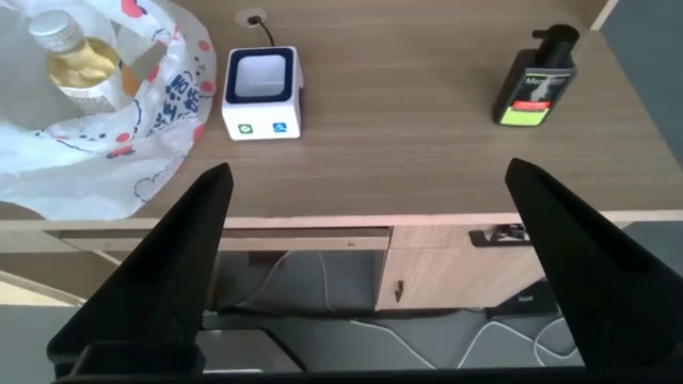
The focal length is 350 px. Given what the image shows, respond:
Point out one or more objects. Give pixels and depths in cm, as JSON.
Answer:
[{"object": "black bottle", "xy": [538, 82], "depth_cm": 40.2}, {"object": "scanner", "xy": [263, 95], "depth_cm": 43.7}]

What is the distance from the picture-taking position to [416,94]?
0.510 m

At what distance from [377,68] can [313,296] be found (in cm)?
73.5

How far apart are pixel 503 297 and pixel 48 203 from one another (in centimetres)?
88.5

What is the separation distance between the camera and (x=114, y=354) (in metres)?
0.059

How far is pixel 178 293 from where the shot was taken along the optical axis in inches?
3.18

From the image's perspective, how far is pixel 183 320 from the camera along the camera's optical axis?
0.084m

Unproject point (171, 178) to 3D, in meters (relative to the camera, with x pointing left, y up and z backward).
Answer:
(0.220, 0.016, -0.444)

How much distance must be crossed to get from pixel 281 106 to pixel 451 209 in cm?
24.2

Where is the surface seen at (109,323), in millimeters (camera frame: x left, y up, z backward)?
(45, -26, -66)

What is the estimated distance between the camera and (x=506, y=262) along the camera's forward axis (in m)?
0.623

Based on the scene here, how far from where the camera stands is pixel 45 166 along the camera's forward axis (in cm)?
36.3

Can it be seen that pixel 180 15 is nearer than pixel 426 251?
Yes

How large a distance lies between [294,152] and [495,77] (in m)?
0.324

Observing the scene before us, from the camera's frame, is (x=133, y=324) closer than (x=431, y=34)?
Yes

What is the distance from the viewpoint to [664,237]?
115.1 centimetres

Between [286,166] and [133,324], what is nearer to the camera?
[133,324]

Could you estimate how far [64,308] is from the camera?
3.557ft
